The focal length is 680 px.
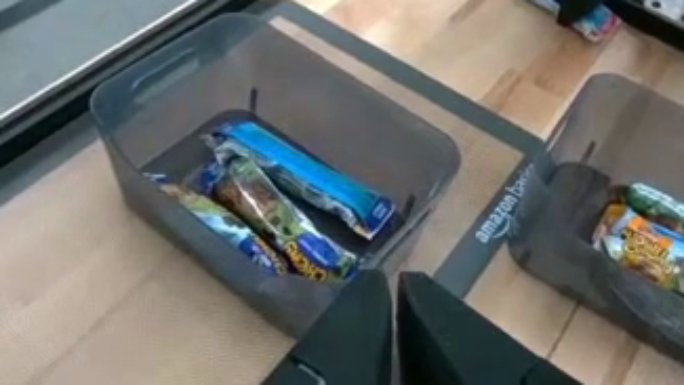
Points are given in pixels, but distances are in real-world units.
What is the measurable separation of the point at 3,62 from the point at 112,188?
4.872ft

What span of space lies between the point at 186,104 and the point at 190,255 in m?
0.109

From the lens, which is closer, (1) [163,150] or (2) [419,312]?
(2) [419,312]

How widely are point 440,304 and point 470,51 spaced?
53.9cm

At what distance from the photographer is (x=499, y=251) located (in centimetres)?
46.9

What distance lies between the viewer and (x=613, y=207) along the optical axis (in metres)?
0.464

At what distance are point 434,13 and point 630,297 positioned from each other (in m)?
0.327

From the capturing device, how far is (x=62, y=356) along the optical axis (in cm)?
38.0

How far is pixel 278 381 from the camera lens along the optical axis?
0.228ft

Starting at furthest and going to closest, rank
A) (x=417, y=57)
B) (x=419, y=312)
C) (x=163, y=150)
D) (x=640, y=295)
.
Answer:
1. (x=417, y=57)
2. (x=163, y=150)
3. (x=640, y=295)
4. (x=419, y=312)

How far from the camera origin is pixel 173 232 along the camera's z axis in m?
0.427

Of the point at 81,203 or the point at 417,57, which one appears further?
the point at 417,57

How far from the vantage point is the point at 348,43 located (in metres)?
0.589

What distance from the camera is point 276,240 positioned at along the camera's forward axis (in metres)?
0.416

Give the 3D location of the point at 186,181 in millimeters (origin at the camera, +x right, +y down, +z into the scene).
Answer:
(-105, -7, 458)

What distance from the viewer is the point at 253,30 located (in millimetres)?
486

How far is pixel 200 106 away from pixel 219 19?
63 millimetres

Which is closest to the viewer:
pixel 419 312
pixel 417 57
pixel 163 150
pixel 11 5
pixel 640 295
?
pixel 419 312

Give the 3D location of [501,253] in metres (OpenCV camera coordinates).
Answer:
(0.109, 0.041, 0.468)

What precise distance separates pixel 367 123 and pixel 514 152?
0.443 feet

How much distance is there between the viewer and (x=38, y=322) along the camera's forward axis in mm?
390

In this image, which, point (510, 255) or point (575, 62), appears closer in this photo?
point (510, 255)

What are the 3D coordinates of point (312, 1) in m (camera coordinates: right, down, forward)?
(-0.027, -0.175, 0.619)
